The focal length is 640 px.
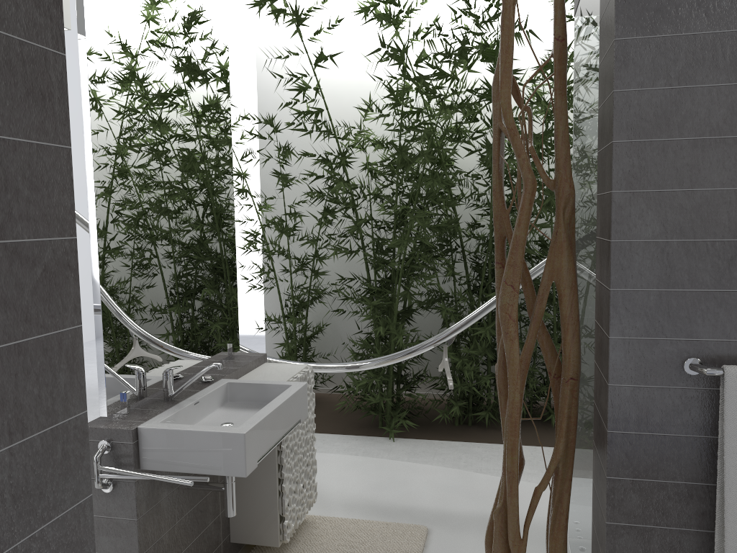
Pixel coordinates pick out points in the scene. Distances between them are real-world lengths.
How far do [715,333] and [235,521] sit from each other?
2122mm

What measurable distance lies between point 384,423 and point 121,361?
3.40 meters

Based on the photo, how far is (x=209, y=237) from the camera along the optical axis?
294 centimetres

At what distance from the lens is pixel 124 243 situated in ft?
7.51

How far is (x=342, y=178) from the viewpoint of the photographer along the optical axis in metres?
5.17

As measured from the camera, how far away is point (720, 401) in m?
1.67

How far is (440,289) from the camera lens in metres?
5.25

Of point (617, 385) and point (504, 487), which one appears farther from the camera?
point (504, 487)

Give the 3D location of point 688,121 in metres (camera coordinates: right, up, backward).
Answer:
(0.84, 0.41, -1.67)

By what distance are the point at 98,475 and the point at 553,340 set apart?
390cm

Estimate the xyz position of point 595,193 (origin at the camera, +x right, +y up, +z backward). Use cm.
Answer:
(74, 27, -208)

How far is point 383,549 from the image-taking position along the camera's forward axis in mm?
2933

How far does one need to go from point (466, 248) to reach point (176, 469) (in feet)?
13.7

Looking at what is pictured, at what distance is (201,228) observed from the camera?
9.37 feet

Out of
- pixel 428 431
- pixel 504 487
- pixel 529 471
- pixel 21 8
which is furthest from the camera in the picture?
pixel 428 431

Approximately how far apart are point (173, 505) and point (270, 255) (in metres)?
3.63

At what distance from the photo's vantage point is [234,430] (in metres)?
2.09

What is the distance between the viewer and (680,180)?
5.54 ft

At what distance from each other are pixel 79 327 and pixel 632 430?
147 centimetres

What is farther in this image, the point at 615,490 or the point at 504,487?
the point at 504,487

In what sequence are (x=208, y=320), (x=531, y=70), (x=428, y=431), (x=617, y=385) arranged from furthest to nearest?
(x=531, y=70), (x=428, y=431), (x=208, y=320), (x=617, y=385)

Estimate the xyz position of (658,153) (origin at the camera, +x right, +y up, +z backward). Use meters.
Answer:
(0.77, 0.33, -1.69)

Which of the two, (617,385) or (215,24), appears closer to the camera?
(617,385)
